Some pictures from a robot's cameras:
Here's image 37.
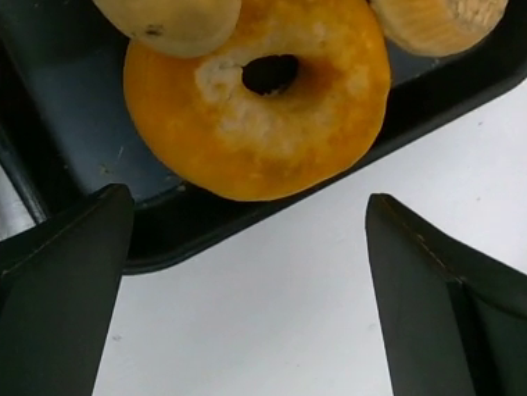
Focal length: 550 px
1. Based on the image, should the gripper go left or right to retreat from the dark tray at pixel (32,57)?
right
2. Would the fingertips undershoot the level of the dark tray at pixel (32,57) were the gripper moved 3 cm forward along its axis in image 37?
Yes
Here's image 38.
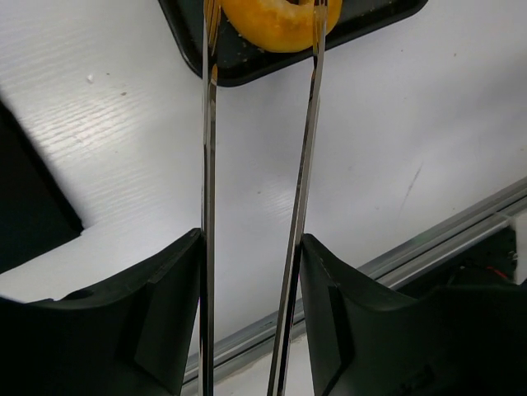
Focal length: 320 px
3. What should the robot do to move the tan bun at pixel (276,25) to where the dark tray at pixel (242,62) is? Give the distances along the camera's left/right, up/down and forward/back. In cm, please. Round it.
3 left / 1 down / 3 forward
